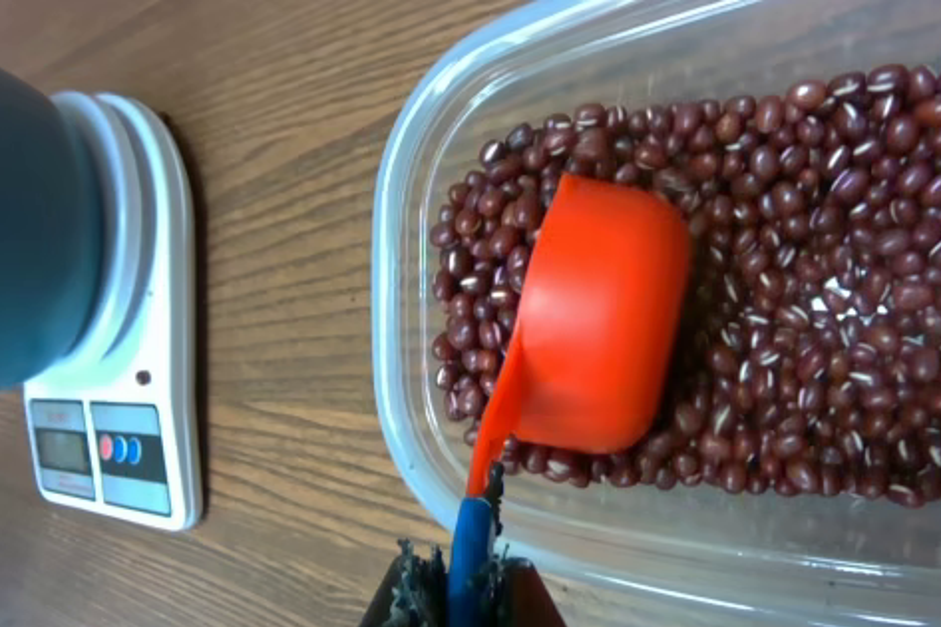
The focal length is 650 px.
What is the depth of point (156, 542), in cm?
34.0
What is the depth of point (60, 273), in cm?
27.1
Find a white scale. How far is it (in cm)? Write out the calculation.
Pixel: (112, 409)
Edges: (101, 95), (115, 517)
Size in pixels = sqrt((115 - 101)^2 + (517 - 95)^2) = 422 px
Physical size ≈ 21.2 cm
Distance from the camera = focal length * physical size / size in pixels = 650 * 21.2 / 422 = 32.7 cm
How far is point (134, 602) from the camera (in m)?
0.35
